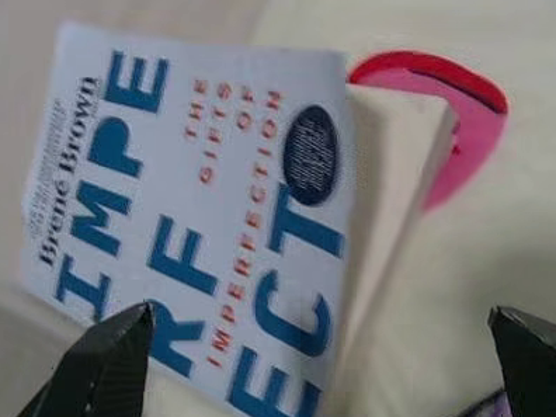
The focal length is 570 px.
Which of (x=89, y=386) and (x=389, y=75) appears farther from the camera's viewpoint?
(x=389, y=75)

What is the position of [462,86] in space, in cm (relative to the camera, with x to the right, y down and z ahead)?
(7.5, -4.9, 23.5)

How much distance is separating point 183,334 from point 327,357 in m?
0.069

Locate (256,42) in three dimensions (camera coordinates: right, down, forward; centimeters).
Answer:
(-1.0, -8.0, 28.1)

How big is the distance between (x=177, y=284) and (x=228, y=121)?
2.84 inches

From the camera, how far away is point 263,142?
22.3 cm

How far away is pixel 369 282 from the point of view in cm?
20.7

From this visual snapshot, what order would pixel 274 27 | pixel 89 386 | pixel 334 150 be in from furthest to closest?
1. pixel 274 27
2. pixel 334 150
3. pixel 89 386

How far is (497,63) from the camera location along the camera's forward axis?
9.25 inches

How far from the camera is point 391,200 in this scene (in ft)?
0.698

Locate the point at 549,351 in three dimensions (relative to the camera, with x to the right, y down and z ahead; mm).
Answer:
(43, 23, 88)

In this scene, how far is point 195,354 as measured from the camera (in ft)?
0.768

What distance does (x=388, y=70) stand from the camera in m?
0.248

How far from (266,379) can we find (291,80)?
114mm

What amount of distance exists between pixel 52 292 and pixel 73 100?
0.322ft

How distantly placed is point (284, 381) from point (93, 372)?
0.467 feet

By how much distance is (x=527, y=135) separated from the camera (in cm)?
21.9

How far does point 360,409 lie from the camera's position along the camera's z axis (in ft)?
0.664

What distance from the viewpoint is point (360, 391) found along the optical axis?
0.204 meters

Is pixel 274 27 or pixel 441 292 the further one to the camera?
pixel 274 27

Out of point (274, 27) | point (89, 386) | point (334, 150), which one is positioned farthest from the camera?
point (274, 27)

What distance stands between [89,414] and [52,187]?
241 millimetres

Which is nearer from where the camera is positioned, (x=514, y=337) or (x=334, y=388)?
(x=514, y=337)
